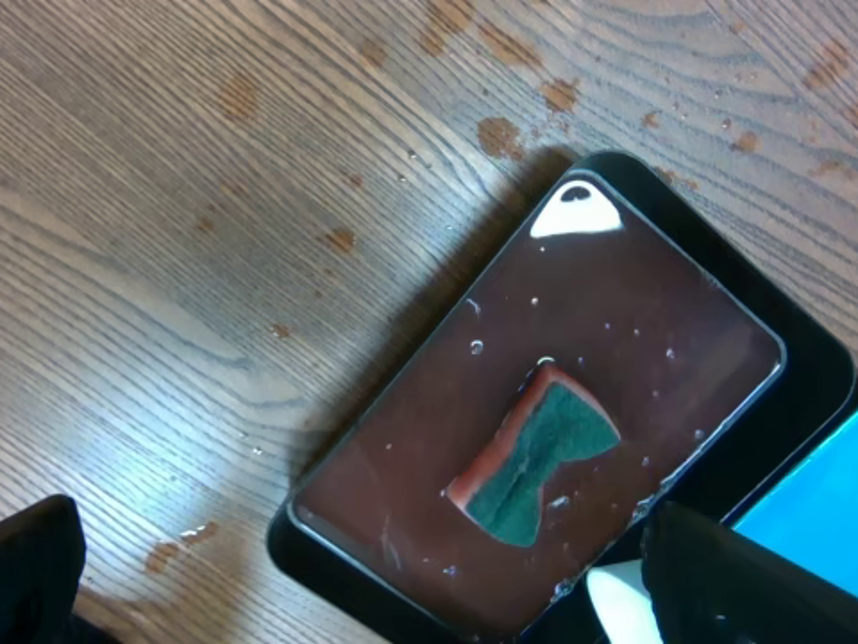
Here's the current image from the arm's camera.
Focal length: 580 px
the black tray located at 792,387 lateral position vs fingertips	23.2 centimeters right
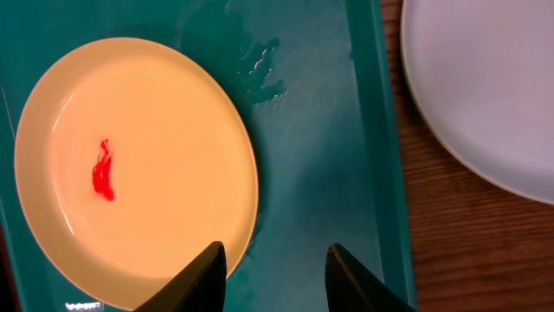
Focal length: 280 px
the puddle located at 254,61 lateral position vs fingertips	1.3 centimeters left
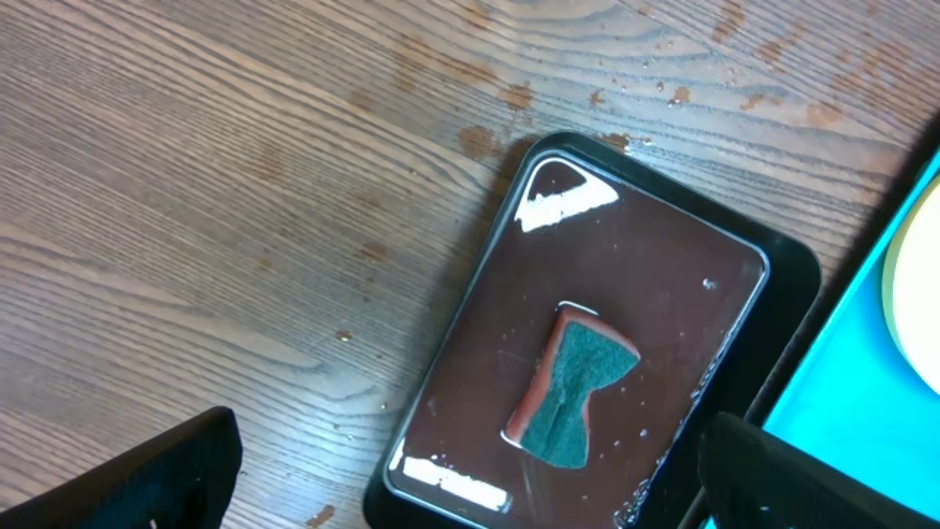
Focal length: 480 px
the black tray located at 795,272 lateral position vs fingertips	19.6 centimeters right
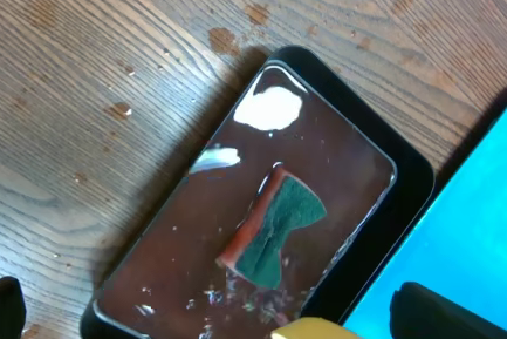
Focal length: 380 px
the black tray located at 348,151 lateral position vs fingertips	12.5 centimeters right
